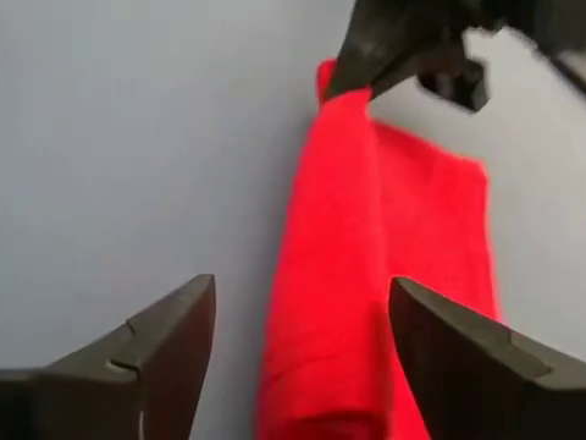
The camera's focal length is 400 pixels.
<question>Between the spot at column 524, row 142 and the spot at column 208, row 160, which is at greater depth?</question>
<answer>The spot at column 524, row 142 is further away.</answer>
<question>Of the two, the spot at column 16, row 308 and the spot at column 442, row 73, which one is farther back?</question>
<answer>I'd go with the spot at column 442, row 73.</answer>
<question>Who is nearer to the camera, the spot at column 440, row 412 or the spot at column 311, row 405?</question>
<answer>The closer one is the spot at column 440, row 412.</answer>
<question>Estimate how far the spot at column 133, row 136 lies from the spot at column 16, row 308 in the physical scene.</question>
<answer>I'd say 104 mm.</answer>
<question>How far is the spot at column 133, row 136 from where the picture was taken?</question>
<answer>Somewhere near 201 mm.</answer>
